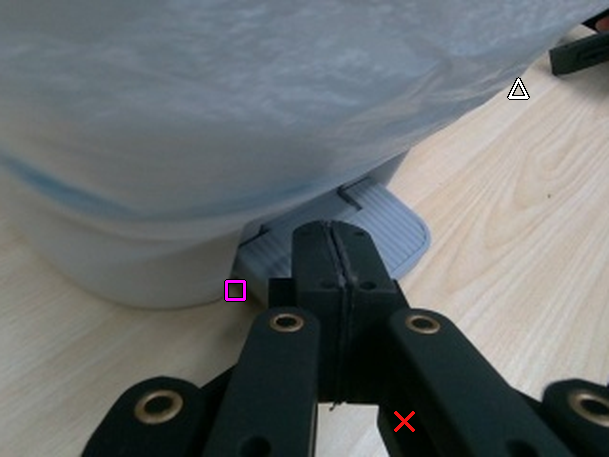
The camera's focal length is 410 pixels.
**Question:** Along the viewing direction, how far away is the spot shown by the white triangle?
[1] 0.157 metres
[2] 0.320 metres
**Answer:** 2

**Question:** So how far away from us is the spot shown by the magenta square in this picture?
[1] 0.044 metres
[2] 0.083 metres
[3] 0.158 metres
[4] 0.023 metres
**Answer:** 3

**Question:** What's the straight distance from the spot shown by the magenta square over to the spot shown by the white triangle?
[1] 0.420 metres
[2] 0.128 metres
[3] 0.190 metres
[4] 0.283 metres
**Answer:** 4

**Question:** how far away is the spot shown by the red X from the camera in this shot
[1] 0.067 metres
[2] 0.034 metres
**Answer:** 1

